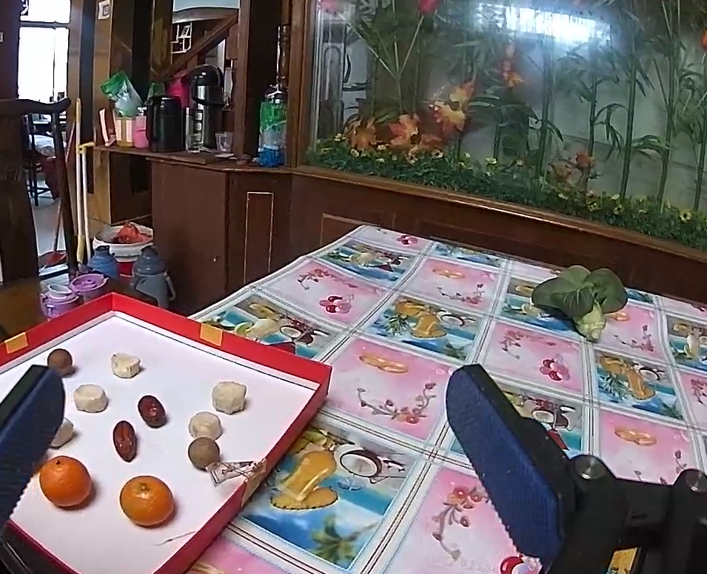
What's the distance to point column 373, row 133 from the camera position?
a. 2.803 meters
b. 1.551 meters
b. 1.551 meters
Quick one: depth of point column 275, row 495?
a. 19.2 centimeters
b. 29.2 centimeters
b. 29.2 centimeters
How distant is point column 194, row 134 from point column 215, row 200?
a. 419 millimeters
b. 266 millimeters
a. 419 millimeters
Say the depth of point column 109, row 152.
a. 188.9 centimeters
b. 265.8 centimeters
a. 188.9 centimeters
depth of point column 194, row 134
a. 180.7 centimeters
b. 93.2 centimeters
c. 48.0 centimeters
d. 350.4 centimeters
a. 180.7 centimeters
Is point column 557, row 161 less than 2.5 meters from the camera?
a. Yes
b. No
a. Yes
